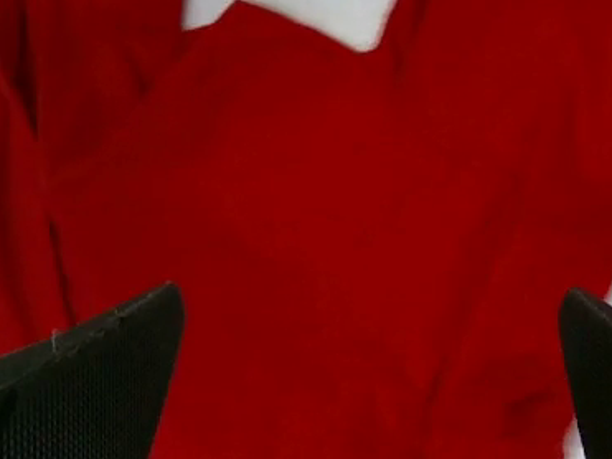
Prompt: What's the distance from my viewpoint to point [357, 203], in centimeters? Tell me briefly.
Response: Approximately 38.6 cm.

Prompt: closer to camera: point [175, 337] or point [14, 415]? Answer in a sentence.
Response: It's point [14, 415].

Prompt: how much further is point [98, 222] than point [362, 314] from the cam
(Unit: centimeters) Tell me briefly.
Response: 8.6 cm behind.

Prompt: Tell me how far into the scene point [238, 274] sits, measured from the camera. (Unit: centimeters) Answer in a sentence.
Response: It's about 42.7 cm away.

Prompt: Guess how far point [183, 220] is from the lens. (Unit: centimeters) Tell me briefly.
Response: About 44.3 cm from the camera.

